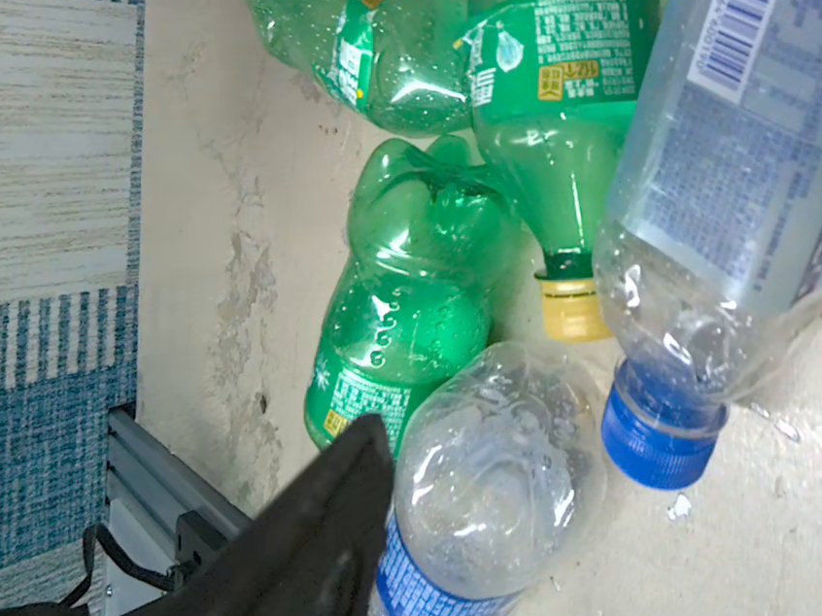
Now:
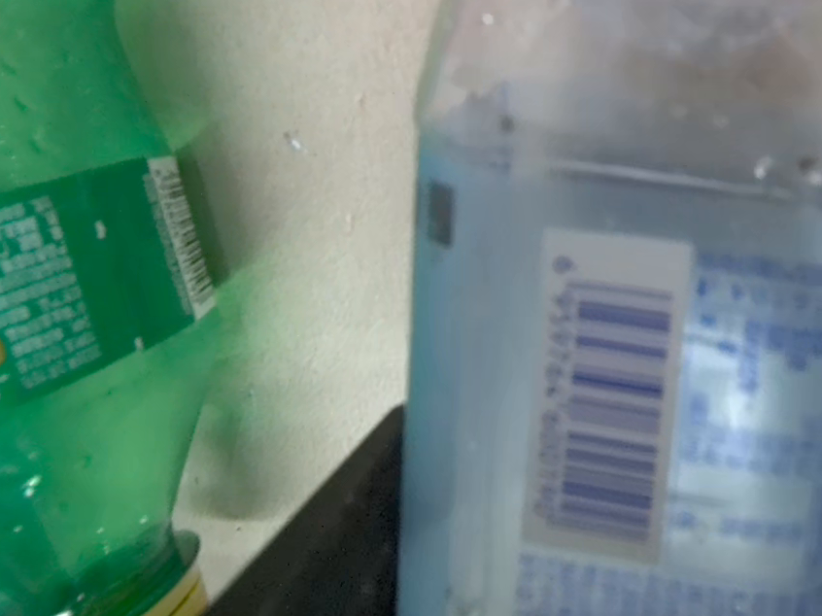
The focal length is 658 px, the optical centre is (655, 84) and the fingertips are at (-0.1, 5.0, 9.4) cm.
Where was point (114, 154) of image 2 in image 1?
out of view
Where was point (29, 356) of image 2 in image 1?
[607, 77]
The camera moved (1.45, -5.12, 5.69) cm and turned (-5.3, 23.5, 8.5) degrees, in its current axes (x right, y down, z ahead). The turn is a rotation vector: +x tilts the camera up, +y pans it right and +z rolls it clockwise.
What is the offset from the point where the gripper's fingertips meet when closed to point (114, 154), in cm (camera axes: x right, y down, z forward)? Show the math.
Match in image 1: out of view, so can't triangulate
Depth ≈ 12.1 cm
Right of the camera = (x − centre x) × depth / focal length = (114 − 655) × 12.1 / 658 = -9.9 cm
Down from the camera = (y − centre y) × depth / focal length = (154 − 84) × 12.1 / 658 = 1.3 cm
Offset = (right, down, depth) − fingertips = (-9.9, 1.3, 12.1) − (-0.1, 5.0, 9.4) = (-9.8, -3.7, 2.7) cm
Would closing now pinch that exact spot? no
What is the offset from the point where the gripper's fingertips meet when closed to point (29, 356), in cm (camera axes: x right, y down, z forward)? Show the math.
Match in image 1: (607, 77)
Lens distortion: small
Without the rotation = (607, 77) rotated by (5.3, -23.5, -8.5) degrees = (304, 41)
Disparity in y = 41 − 356 = -315 px
Pixels from centre = 41 − 84 = -43 px
Depth = (focal length × move down − pixels from centre × move ahead) / disparity = (658 × (-5.12) − (-43) × 5.69) / (-315) = (-3368.96 − (-244.67)) / (-315) = -3124.29 / (-315) = 9.9 cm
Right of the camera ≈ -9.5 cm
Down from the camera ≈ 3.9 cm
Offset = (right, down, depth) − fingertips = (-9.5, 3.9, 9.9) − (-0.1, 5.0, 9.4) = (-9.4, -1.1, 0.5) cm
Would closing now pinch that exact spot? no
